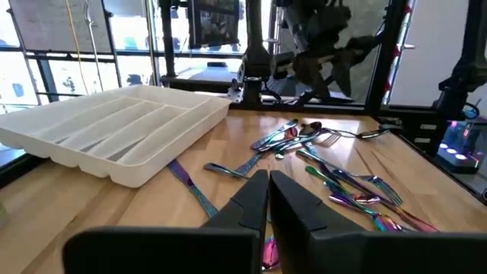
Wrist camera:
Would cropping away the right half of the photo leave the part of the white compartmented tray seen at (117, 143) in it?
Answer: Yes
Suppose the lens faces north horizontally: is the white compartmented tray seen at (117, 143) more to the east or west of the image centre?
Answer: West
